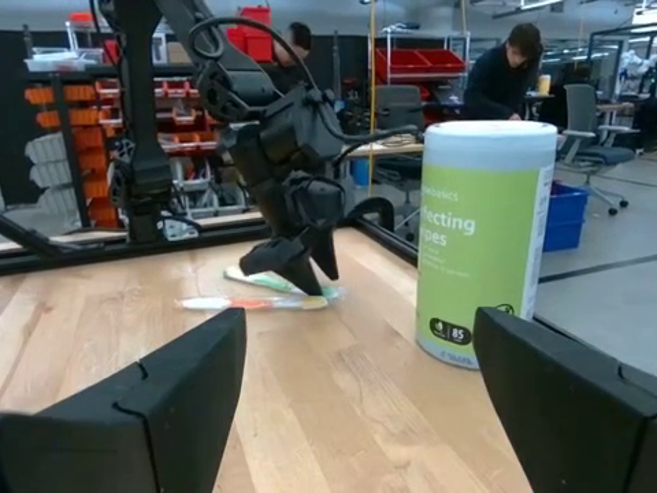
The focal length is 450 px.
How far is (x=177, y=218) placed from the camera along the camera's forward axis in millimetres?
754

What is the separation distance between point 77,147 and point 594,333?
280.1cm

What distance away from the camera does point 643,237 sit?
317.9cm

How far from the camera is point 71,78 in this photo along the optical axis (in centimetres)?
225.3

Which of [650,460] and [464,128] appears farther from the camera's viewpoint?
[464,128]

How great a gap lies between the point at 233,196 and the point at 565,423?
2.405 metres

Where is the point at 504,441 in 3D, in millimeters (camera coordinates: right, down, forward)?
(129, 144, 328)

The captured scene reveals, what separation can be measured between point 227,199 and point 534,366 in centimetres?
239.7

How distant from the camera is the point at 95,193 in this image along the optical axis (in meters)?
2.582

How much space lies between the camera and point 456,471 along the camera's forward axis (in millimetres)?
302

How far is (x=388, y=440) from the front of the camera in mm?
331

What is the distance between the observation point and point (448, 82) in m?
3.778

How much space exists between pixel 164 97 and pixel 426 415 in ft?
7.091

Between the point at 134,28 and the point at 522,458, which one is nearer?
the point at 522,458

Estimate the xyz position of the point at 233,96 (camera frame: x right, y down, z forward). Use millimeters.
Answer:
(-100, -157, 463)

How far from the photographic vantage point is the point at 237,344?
95 mm

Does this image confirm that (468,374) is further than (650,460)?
Yes

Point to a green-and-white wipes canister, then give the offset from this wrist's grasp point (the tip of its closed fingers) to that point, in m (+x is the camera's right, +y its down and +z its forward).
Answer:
(486, 238), offset (0.121, -0.025, 0.254)
